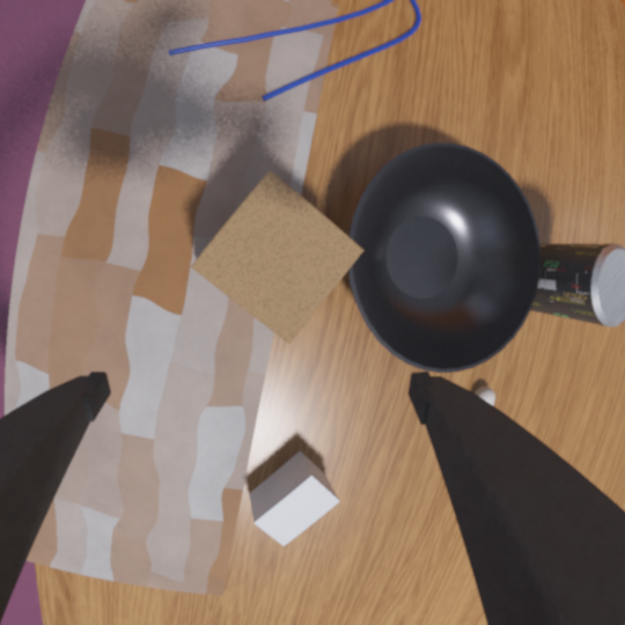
### Check the wrist cam and decide if the hand goes up or down to aim at the block at (x=292, y=499).
Down.

### Teleop here — fingers closer to the box at (x=278, y=257) or the can?
The box.

### In gripper coordinates, how is the spot at (x=206, y=82) offset from the fingertips? Round it.
Left by 6 cm, up by 12 cm, forward by 26 cm.

### What is the remaining forward travel for the fingers to reach the bowl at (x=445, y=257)? Round it.
About 25 cm.

### how much do we translate the arm in the plane normal to the approach direction to target the spot at (x=110, y=72)
Round it.
Left by 14 cm, up by 13 cm.

